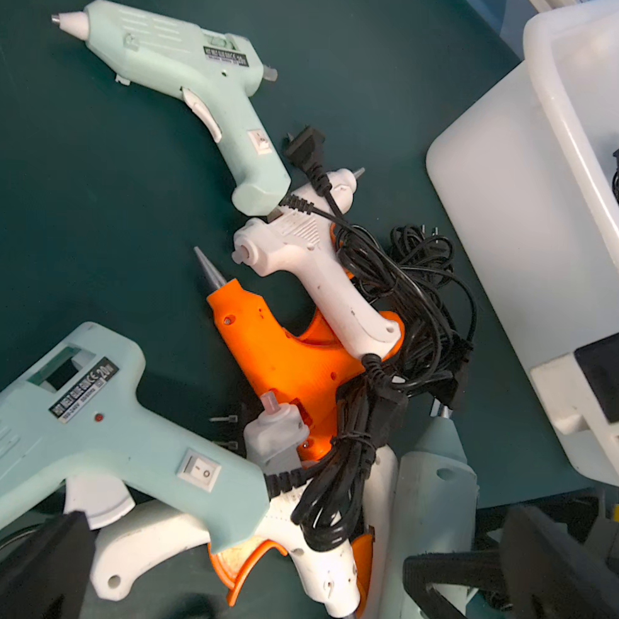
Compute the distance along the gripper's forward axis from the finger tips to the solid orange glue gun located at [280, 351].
11.9 cm

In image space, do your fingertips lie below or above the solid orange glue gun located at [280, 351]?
Below

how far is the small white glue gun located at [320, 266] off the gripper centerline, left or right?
1.1 cm to the right

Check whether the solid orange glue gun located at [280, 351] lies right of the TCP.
No

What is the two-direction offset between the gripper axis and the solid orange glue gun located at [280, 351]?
1.1 cm to the left, then 4.5 cm down

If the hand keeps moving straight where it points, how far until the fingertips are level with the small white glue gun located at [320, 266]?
14.9 cm

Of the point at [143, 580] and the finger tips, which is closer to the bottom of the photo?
The point at [143, 580]

